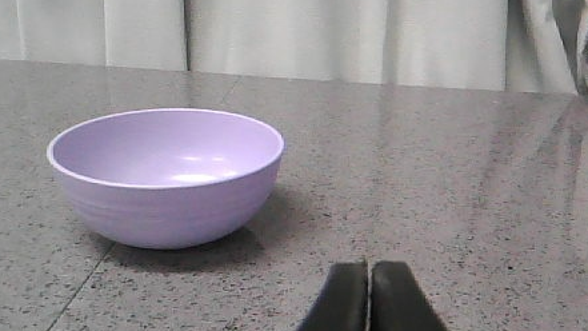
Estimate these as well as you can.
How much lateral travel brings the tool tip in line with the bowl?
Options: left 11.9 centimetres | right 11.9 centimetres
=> left 11.9 centimetres
